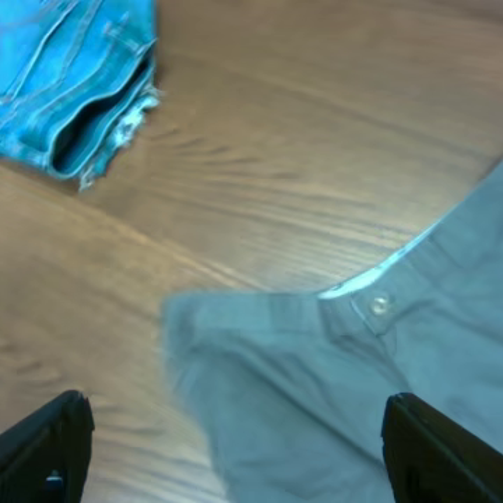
Looking at this frame, should the TCP go left to align with the grey cloth seen at (x=464, y=365)? If something is missing from the image, reply "unknown".
=> no
